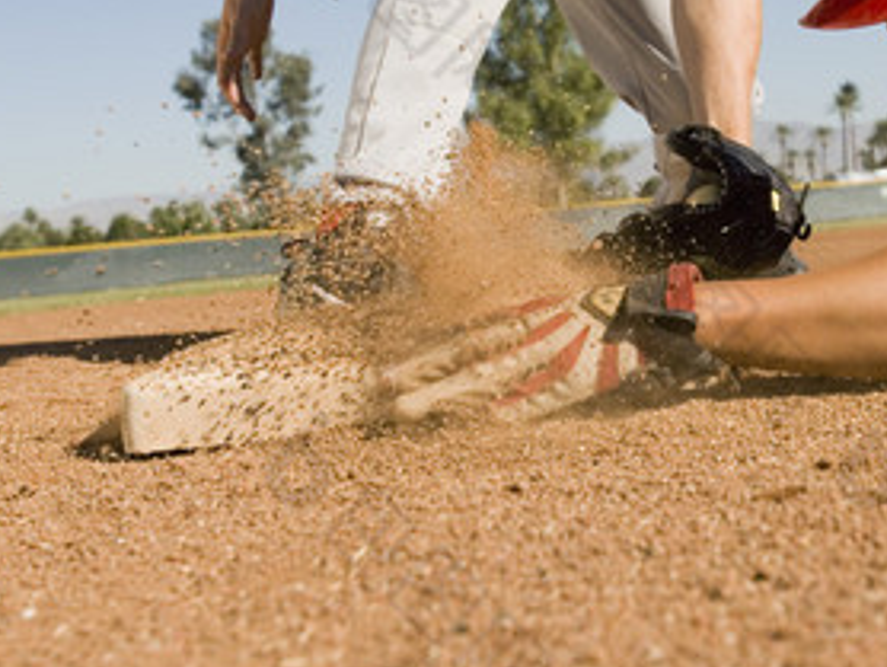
the white baseball base camera range: 116.2 cm
